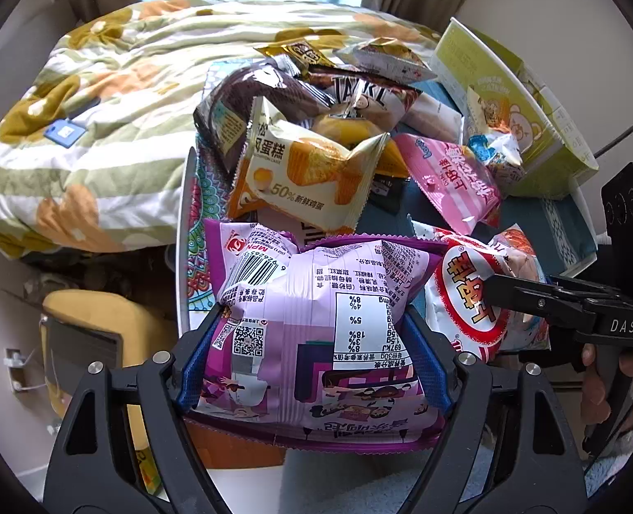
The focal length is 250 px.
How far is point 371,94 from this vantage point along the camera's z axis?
0.597ft

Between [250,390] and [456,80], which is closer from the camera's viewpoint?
[250,390]

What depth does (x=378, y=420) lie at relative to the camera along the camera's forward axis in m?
0.085

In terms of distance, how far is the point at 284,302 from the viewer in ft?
0.245

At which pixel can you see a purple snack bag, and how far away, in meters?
(316, 318), 0.075 meters

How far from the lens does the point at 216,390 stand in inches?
2.96

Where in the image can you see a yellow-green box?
[521,111]

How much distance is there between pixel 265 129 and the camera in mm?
164

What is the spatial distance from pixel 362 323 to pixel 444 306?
0.097m

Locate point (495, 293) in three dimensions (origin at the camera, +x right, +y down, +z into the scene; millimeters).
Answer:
(105, 23, 121)

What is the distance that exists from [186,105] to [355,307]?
0.649 meters

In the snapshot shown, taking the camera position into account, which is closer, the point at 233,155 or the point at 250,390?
the point at 250,390

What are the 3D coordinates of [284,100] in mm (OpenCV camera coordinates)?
(-27, -133, 187)

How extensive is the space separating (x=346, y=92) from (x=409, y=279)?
0.176 metres

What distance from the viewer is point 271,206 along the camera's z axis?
0.184m

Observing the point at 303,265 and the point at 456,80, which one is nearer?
the point at 303,265

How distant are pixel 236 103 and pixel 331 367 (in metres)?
0.212

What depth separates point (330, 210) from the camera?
7.08 inches

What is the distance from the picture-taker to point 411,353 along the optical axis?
91mm
